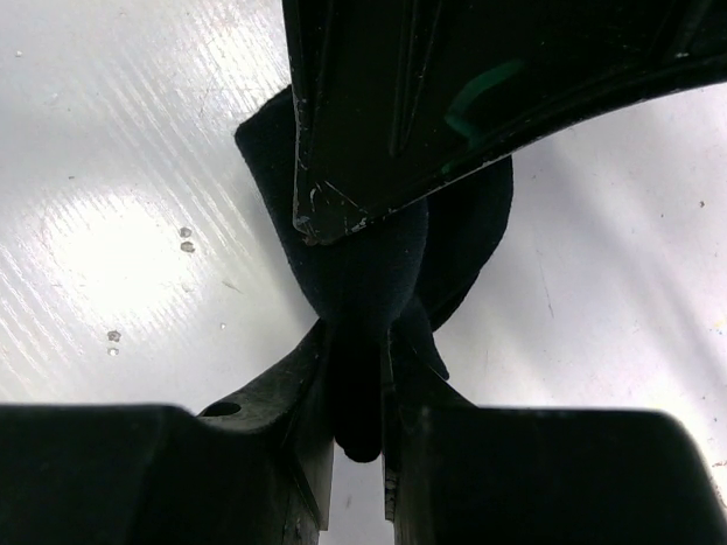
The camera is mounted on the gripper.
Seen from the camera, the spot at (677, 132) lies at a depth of 20 cm.
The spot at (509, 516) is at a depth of 3 cm.
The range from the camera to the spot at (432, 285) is 16 cm.
